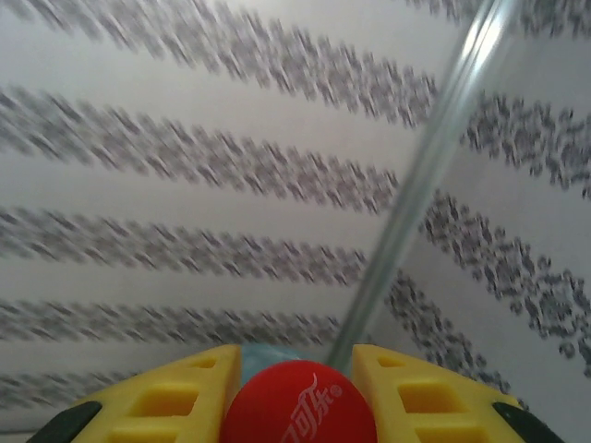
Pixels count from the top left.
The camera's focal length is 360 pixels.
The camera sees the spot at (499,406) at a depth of 6.2 cm.
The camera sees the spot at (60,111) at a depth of 38.1 cm.
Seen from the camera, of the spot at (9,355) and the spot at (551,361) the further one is the spot at (9,355).
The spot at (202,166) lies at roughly 45.0 cm from the camera.
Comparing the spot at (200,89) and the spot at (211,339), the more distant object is the spot at (211,339).
